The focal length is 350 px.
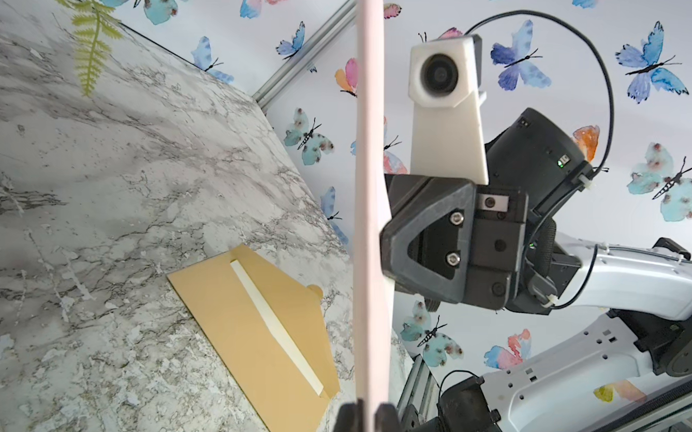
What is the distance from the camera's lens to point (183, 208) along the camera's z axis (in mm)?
428

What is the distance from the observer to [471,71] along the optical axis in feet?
0.561

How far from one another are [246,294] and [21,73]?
11.87 inches

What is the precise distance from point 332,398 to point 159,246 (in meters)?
0.275

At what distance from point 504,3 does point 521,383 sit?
694mm

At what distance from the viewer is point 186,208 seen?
0.434m

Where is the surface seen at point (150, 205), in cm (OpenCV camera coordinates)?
(-21.2, -1.1, 38.9)

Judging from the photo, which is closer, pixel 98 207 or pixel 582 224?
pixel 98 207

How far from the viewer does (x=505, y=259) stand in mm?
181

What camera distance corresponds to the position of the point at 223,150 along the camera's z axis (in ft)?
1.956

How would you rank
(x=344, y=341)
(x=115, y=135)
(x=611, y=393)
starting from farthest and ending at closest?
(x=611, y=393) > (x=344, y=341) > (x=115, y=135)

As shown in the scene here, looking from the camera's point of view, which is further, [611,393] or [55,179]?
[611,393]

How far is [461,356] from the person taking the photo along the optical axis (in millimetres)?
783

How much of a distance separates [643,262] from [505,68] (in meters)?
0.524

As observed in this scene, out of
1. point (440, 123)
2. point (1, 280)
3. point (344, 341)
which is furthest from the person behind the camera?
point (344, 341)

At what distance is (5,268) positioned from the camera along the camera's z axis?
0.804ft

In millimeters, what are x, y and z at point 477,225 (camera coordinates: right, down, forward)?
(71, 5, 184)

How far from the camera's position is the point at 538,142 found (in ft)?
0.771

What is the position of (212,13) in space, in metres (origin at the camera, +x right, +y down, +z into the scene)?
(-0.245, -0.350, 0.659)

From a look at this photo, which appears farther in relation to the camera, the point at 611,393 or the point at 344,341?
the point at 611,393

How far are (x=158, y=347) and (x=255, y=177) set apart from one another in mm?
381

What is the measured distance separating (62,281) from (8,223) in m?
0.053

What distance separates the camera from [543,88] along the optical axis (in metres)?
0.702
